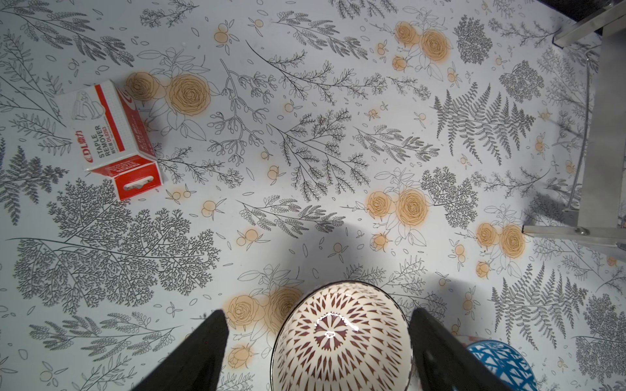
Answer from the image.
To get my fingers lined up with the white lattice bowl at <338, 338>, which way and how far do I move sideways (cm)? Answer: The lateral offset of the white lattice bowl at <338, 338> from the gripper fingertips is 2.2 centimeters right.
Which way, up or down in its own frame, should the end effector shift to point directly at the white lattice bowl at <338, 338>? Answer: In the end effector's frame, the vertical direction toward the white lattice bowl at <338, 338> is down.
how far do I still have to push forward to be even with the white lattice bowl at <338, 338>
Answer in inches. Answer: The forward distance from the fingertips along the tool axis to the white lattice bowl at <338, 338> is 2.7 inches.
